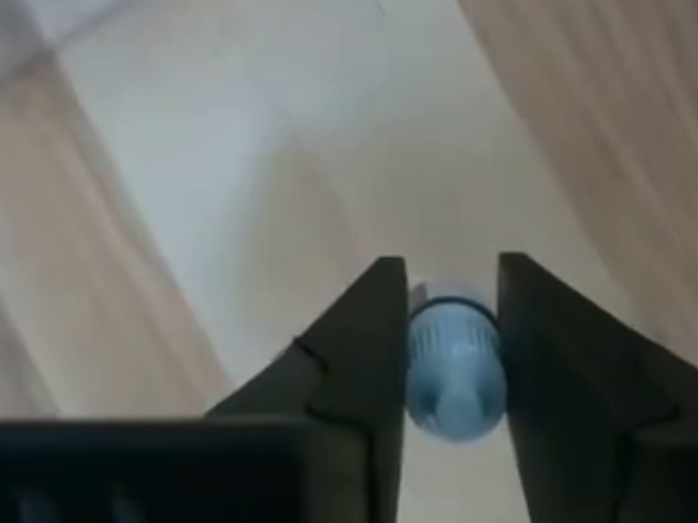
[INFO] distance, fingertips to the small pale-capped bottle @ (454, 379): 2.5 cm
